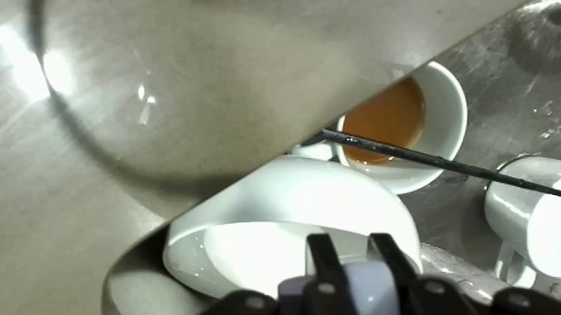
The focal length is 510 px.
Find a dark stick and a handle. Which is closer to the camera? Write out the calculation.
Dark stick: at (343, 138), depth ~ 30.7 cm
Handle: at (512, 269), depth ~ 41.1 cm
Compare the depths: 30.7 < 41.1
Closer to the camera: dark stick
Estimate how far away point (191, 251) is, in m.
0.338
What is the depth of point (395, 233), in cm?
27.4
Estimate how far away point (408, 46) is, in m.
0.183
